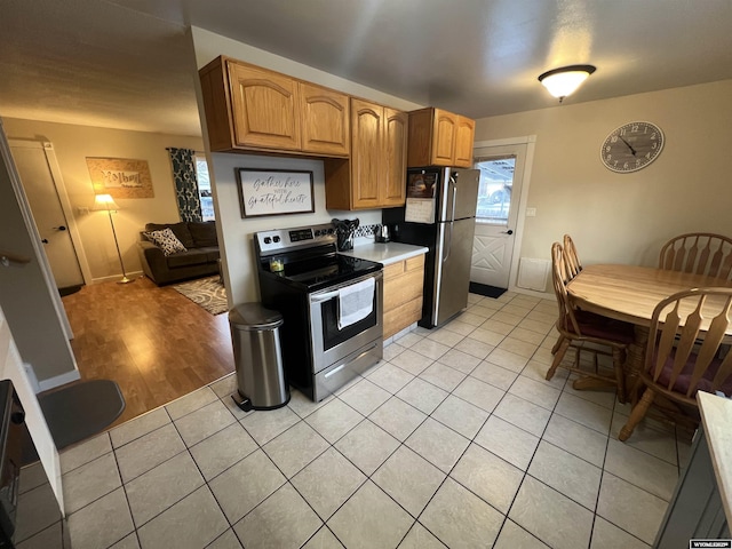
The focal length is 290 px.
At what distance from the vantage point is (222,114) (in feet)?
5.36

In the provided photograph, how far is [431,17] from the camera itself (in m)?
1.63

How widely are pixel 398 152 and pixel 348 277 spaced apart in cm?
141

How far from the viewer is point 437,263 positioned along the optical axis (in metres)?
2.82

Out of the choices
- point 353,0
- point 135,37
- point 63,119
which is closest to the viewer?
point 353,0

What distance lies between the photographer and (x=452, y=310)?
318 centimetres

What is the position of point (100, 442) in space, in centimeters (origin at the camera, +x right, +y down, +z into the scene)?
(-157, 99, 172)

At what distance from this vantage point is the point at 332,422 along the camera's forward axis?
187 cm

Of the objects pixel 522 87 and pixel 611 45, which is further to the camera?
pixel 522 87

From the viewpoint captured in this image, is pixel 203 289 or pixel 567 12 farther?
pixel 203 289

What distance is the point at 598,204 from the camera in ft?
10.8

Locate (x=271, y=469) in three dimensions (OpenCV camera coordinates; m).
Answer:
(-0.51, 1.05, 1.56)

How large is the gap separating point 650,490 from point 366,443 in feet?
4.69

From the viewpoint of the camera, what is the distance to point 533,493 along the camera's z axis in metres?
1.43

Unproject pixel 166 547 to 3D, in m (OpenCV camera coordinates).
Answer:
(-0.84, 1.15, 1.22)

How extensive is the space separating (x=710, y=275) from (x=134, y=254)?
7446 mm

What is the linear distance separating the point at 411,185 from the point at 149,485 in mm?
2814

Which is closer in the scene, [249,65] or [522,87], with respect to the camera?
[249,65]

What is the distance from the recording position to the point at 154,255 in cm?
437

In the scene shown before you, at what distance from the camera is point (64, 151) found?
4.11m

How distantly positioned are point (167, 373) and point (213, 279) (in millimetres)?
2661

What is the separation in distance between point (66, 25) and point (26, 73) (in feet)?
3.96

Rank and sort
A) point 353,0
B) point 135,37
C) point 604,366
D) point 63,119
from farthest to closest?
point 63,119 > point 604,366 > point 135,37 > point 353,0
